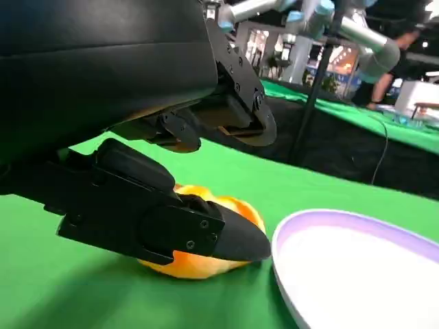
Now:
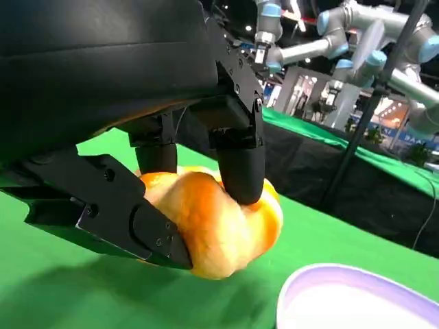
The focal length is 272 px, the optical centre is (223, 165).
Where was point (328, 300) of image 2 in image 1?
[311, 240]
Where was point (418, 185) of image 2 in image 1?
[373, 127]
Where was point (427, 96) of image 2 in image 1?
[374, 40]
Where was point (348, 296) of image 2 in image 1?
[326, 233]
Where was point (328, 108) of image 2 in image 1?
[285, 63]
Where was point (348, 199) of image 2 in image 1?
[313, 150]
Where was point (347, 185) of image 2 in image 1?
[311, 136]
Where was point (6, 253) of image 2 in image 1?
[19, 254]
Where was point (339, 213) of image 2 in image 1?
[307, 163]
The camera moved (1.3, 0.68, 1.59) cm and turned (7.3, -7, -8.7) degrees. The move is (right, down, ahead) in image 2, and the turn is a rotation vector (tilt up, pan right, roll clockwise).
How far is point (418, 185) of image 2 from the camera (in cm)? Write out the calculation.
Same point in image 1: (373, 127)
Lens distortion: small
With the camera's turn undone = (373, 127) rotated by (-7.3, 7, 8.7) degrees = (421, 188)
Shift in x = 421 - 418 = 3 px, too small to triangulate
Estimated depth ≈ 67.0 cm
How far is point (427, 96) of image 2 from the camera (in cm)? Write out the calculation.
Same point in image 1: (374, 40)
Lens distortion: small
With the camera's turn undone = (374, 40) rotated by (-7.3, 7, 8.7) degrees = (428, 99)
Shift in y = 99 - 96 = 3 px, too small to triangulate
Estimated depth ≈ 121.0 cm
